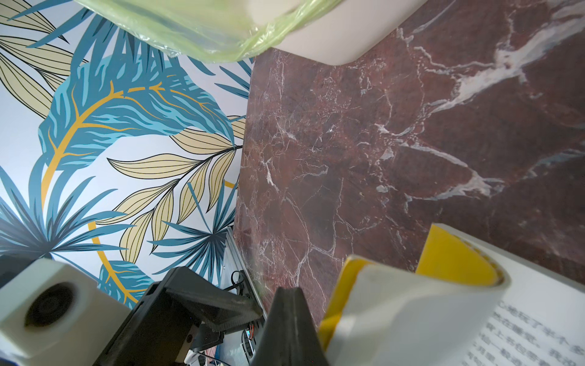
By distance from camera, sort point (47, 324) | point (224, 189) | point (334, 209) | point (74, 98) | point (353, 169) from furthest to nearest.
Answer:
point (224, 189), point (74, 98), point (334, 209), point (353, 169), point (47, 324)

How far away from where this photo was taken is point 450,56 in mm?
157

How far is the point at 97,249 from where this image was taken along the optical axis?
57.7 centimetres

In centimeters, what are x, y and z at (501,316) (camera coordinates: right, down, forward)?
(11.3, 6.7, 10.8)

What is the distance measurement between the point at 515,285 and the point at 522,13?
0.486ft

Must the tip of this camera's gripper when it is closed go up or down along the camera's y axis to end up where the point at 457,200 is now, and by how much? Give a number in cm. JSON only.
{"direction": "up", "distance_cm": 3.6}

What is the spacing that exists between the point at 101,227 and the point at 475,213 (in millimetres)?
777

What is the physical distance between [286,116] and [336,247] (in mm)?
239

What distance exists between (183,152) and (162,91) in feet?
0.531

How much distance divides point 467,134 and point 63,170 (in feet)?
2.493

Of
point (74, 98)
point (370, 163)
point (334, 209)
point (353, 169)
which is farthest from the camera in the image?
point (74, 98)

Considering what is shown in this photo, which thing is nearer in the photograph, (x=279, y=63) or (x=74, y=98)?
(x=279, y=63)

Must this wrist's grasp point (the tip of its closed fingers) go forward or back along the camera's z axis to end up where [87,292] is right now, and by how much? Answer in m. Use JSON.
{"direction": "forward", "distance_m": 0.031}

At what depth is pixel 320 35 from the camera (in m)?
0.188

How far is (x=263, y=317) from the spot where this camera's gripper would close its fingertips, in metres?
0.407

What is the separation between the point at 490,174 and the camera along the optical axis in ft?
0.441

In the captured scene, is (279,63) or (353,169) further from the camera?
(279,63)

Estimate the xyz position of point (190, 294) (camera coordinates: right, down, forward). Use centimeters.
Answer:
(-7.6, 8.3, 16.0)

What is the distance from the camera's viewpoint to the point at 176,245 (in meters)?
0.678

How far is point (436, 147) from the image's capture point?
0.163m

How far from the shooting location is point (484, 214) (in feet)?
0.445

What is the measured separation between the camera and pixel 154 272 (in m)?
0.668

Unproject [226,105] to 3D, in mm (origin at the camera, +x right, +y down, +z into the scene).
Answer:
(-187, -213, 635)

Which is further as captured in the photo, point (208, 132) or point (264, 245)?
point (208, 132)

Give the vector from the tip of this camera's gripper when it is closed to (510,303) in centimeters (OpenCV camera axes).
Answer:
(11.6, 1.0, 1.2)

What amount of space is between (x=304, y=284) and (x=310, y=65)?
316mm

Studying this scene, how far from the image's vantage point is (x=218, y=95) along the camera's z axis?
2.024 feet
